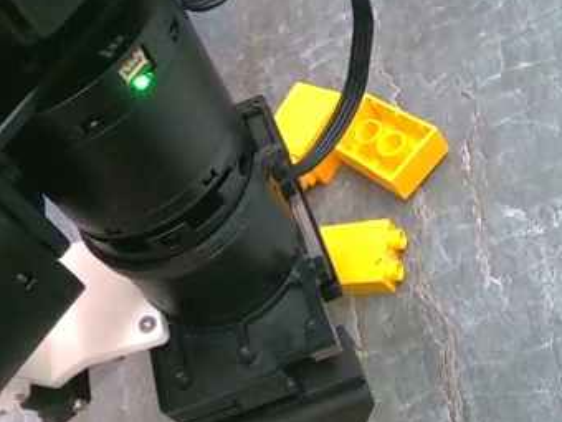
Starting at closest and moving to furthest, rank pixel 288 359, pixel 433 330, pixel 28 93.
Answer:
pixel 28 93 < pixel 288 359 < pixel 433 330

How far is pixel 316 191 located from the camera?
36.4 centimetres

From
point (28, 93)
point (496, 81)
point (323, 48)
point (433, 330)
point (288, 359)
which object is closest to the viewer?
point (28, 93)

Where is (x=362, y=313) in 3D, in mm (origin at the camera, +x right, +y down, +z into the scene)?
(38, 49, 316)

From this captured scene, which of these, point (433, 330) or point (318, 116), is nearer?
point (433, 330)

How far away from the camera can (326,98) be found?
1.140 feet

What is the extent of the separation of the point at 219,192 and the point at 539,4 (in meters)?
0.241

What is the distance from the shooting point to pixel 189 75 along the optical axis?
0.153 metres

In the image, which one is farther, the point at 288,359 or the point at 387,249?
the point at 387,249

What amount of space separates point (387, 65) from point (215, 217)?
9.12 inches

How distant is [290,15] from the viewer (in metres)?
0.444

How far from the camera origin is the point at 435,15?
37.8cm

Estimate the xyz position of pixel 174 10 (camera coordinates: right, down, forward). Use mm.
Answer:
(-24, -44, 147)

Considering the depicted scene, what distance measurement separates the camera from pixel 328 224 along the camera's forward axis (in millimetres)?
351

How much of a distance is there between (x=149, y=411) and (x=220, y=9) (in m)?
0.295

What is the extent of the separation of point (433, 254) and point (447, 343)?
43 millimetres

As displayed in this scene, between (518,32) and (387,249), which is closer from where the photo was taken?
(387,249)

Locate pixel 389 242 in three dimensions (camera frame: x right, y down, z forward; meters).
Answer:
(0.048, 0.015, 0.309)

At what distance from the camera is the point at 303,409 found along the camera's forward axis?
0.221m

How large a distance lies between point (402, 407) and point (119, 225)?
0.174 meters

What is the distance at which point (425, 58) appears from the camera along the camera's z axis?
1.207ft

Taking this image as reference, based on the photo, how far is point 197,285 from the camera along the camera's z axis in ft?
0.621

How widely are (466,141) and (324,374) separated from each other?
6.33 inches
